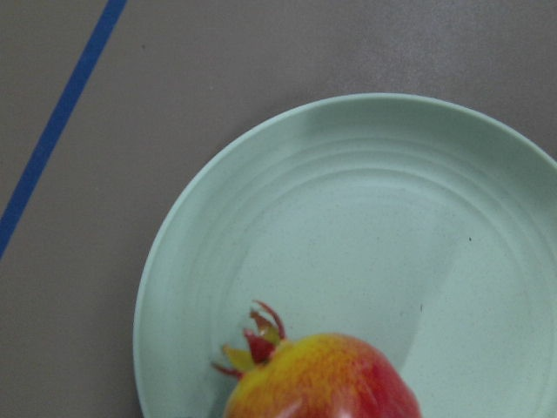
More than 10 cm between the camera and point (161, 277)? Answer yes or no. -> yes
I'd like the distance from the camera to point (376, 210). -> It's roughly 20.7 cm from the lens.
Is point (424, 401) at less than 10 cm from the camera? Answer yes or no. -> no
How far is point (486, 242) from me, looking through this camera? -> Its depth is about 20.4 cm.
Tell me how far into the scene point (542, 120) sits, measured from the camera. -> I'd say 21.2 cm.
